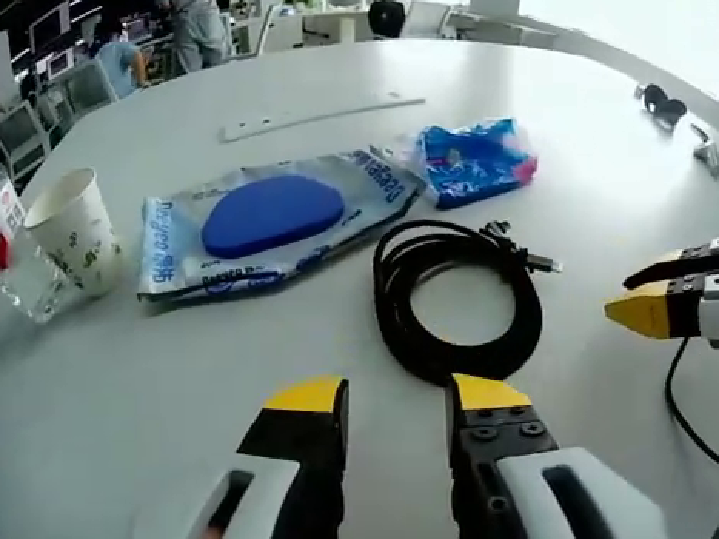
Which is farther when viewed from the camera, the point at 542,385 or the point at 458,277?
the point at 458,277

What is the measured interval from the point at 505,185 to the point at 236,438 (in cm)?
28.4

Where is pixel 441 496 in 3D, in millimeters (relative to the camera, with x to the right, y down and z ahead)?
(35, 106, 121)

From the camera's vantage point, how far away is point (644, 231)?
23.2 centimetres

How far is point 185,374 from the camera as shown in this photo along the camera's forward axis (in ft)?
0.536

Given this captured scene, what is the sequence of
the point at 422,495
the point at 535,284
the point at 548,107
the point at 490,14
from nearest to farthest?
1. the point at 422,495
2. the point at 535,284
3. the point at 548,107
4. the point at 490,14

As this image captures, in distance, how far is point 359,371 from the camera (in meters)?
0.167

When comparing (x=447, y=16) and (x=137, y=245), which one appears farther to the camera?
(x=447, y=16)

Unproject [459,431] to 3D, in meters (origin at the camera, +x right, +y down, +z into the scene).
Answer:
(0.025, 0.044, 0.076)

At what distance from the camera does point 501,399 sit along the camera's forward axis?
3.41 inches

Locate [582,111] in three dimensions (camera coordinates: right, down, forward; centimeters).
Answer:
(42.2, -29.4, 45.9)

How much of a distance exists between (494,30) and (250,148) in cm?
257.9

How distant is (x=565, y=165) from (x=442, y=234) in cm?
22.4

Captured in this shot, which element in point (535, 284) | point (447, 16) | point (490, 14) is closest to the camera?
point (535, 284)

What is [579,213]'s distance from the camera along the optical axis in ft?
0.823

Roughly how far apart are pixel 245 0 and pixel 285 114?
569.6 centimetres

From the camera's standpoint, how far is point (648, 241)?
22.4cm

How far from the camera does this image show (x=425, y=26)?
1916mm

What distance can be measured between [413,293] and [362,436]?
93 millimetres

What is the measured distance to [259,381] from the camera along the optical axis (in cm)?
16.3

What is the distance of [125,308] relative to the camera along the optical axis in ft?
0.631

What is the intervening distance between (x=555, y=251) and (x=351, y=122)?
0.282 meters

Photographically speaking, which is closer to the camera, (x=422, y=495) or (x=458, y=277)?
(x=422, y=495)
